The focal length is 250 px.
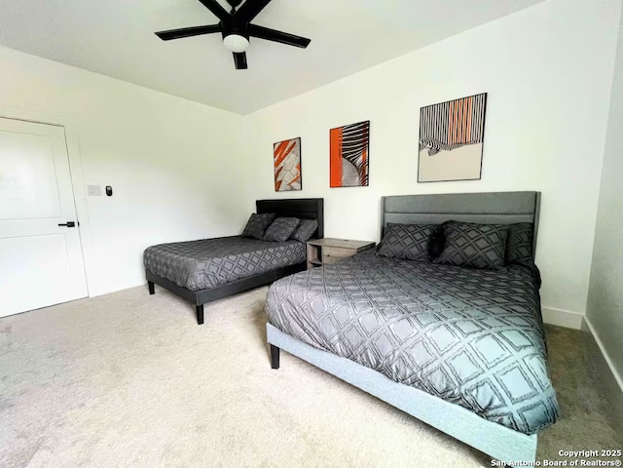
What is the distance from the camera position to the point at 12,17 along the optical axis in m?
2.12

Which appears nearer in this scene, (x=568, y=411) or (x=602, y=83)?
(x=568, y=411)

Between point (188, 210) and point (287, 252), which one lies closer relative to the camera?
point (287, 252)

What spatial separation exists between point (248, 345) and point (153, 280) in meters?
1.79

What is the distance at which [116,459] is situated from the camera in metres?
1.18

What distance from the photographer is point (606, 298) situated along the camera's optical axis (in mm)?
1693

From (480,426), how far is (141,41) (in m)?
3.81

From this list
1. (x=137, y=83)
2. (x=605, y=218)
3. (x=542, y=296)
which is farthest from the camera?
(x=137, y=83)

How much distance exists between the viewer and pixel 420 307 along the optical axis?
129 centimetres

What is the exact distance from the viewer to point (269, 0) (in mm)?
1663

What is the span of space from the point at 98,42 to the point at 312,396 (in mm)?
3657

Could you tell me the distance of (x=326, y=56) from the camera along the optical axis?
278cm

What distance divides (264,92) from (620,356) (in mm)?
4278

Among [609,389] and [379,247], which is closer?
[609,389]

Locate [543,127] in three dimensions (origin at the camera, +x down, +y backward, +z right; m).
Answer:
(-0.91, -2.16, 1.97)

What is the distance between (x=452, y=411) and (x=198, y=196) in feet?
13.8

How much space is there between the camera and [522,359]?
942mm

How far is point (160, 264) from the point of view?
2883mm

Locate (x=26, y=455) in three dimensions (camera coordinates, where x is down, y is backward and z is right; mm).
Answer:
(1042, -1198, -1340)

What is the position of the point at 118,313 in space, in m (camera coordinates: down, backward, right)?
(0.85, -2.73, -2.07)

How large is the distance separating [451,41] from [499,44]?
430mm

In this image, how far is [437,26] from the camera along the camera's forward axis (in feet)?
7.63

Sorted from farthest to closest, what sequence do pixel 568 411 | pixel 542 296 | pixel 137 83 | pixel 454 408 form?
pixel 137 83 → pixel 542 296 → pixel 568 411 → pixel 454 408
